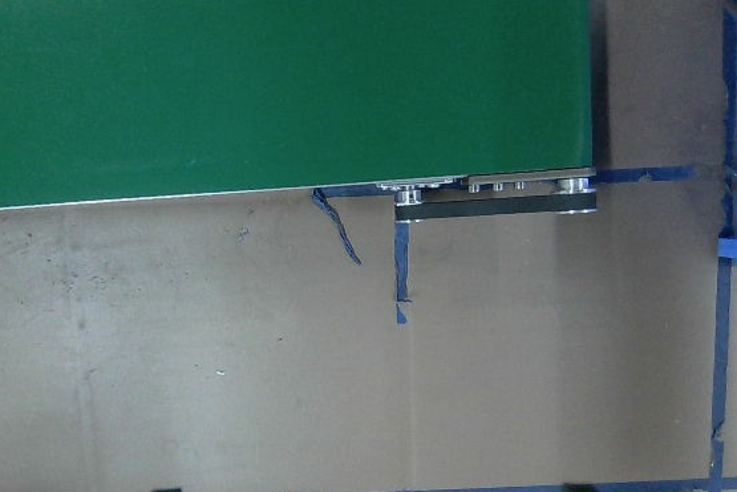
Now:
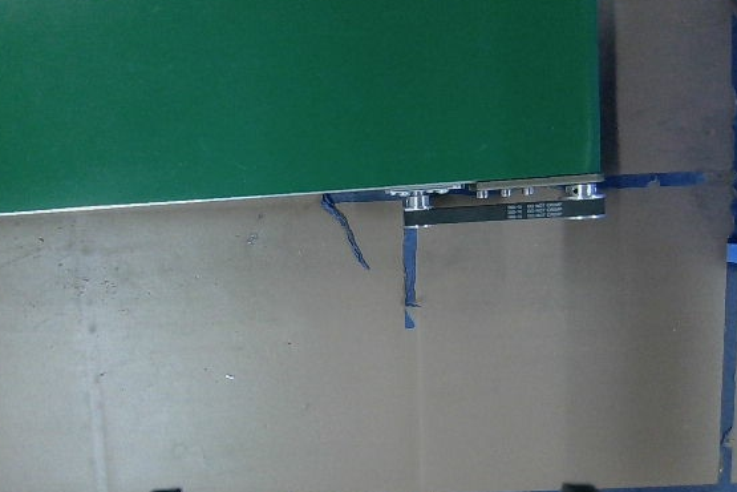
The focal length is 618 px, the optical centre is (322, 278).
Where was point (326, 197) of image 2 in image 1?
[317, 192]
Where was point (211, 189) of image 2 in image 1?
[201, 183]
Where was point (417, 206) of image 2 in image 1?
[409, 201]
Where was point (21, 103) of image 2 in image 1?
[8, 96]
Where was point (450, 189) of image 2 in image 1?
[442, 183]
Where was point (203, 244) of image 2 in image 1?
[194, 239]
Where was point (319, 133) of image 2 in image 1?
[310, 127]
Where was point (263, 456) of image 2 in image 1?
[255, 453]
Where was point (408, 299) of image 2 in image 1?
[400, 295]
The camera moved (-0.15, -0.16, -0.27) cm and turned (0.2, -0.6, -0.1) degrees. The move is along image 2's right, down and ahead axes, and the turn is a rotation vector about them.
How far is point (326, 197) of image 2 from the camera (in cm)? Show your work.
Same point in image 1: (317, 192)
Lens distortion: small
Corrected for the turn = (317, 192) rotated by (-0.2, 0.6, 0.1) degrees = (324, 194)
Parallax in y = 194 - 197 = -3 px, too small to triangulate
Estimated depth: about 45.7 cm
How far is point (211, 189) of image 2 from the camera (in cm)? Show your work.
Same point in image 1: (201, 183)
Lens distortion: small
Corrected for the turn = (201, 183) rotated by (-0.2, 0.6, 0.1) degrees = (208, 185)
Parallax in y = 185 - 189 = -4 px, too small to triangulate
Estimated depth: about 38.8 cm
